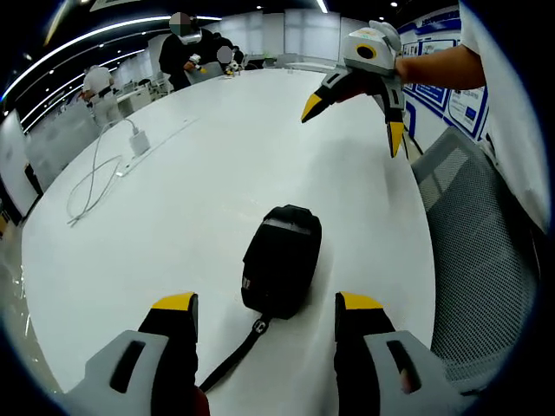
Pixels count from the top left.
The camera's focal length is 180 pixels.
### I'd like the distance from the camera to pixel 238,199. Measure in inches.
9.7

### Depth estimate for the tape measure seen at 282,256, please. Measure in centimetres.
10.9

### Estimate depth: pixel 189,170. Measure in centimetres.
29.3

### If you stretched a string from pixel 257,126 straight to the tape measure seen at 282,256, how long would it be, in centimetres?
37.1

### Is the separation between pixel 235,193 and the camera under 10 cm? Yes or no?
No

